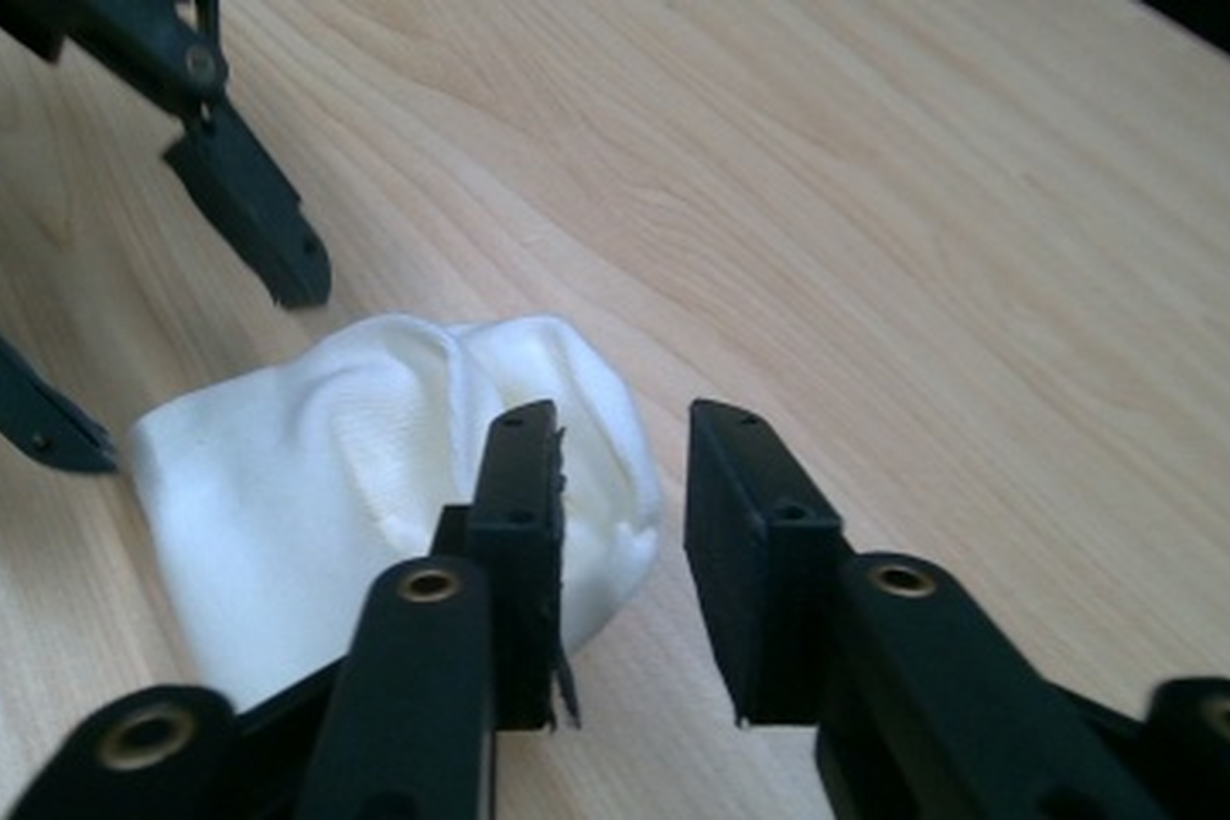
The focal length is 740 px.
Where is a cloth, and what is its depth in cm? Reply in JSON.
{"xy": [305, 466], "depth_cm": 11.8}
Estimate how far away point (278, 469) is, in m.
0.121
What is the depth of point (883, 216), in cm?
24.6
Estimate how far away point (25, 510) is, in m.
0.150
